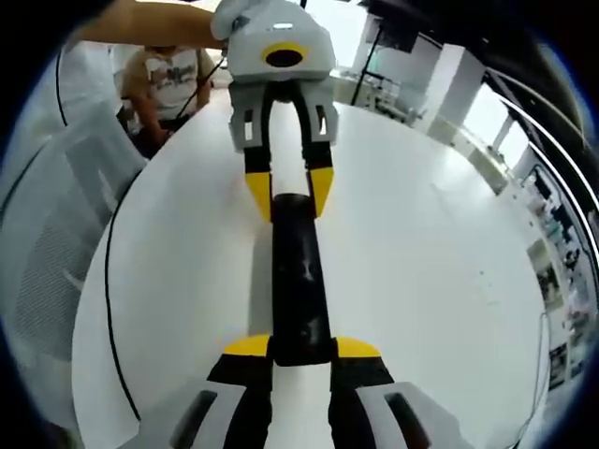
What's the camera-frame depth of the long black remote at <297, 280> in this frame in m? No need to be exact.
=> 0.13
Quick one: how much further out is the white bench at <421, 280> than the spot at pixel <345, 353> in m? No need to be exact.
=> 0.13
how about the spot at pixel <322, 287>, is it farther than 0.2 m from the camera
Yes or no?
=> no
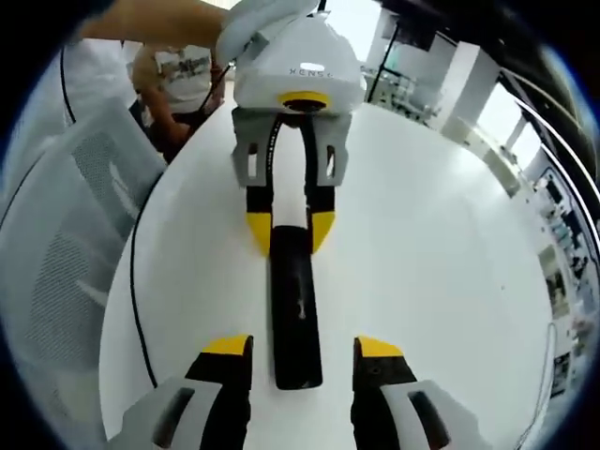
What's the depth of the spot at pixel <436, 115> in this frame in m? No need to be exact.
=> 1.95
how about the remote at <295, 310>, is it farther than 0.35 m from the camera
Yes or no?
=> no
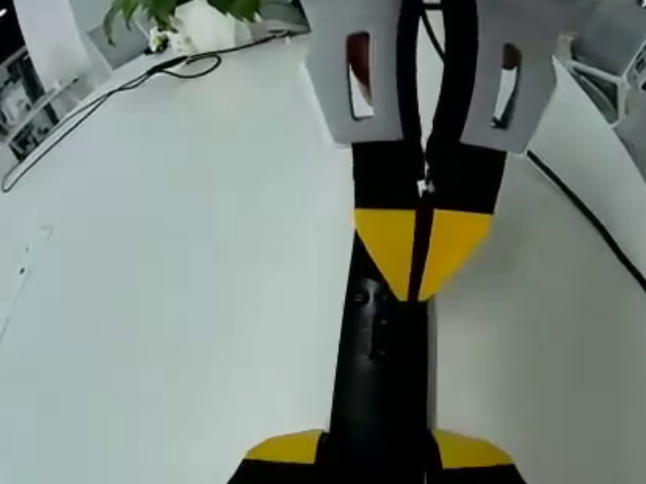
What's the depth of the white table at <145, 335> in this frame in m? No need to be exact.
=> 0.17
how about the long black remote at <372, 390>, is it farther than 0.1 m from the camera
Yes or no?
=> yes
